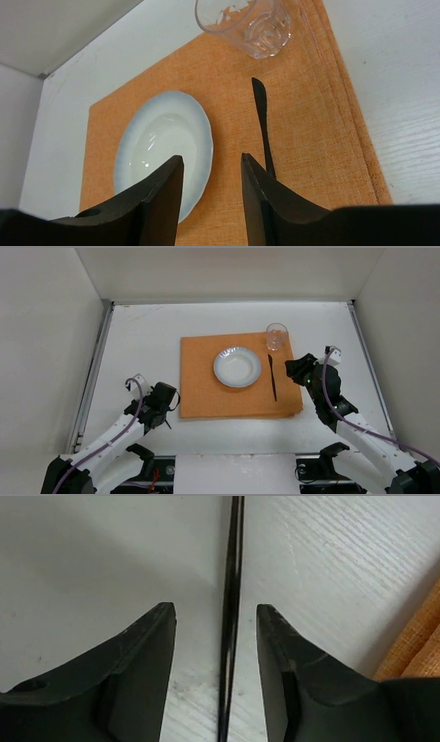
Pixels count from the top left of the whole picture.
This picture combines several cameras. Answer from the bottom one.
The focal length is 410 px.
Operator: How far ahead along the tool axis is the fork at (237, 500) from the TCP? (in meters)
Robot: around 0.052 m
